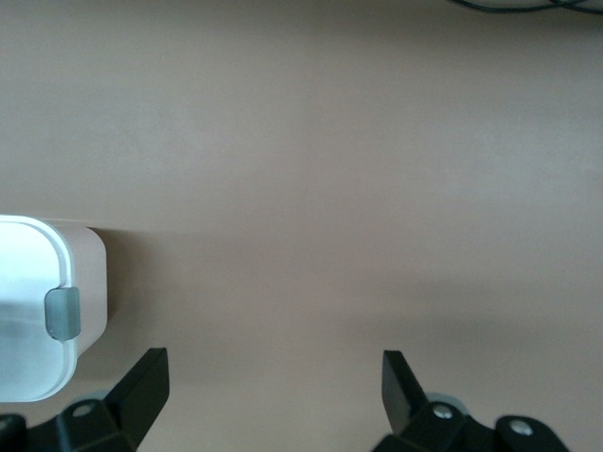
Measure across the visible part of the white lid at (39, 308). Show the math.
Real span ≈ 22.6 cm
Edges: (39, 221), (39, 399)
Apparent span = 399 - 221 = 178 px
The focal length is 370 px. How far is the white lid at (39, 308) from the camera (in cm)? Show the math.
Distance from the camera = focal length · real span / apparent span = 370 · 22.6 / 178 = 47.0 cm
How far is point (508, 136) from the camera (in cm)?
57.9
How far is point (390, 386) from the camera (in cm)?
14.6
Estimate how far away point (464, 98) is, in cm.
57.3
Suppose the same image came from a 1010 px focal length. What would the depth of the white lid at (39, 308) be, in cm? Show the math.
Distance from the camera = focal length · real span / apparent span = 1010 · 22.6 / 178 = 128.2 cm
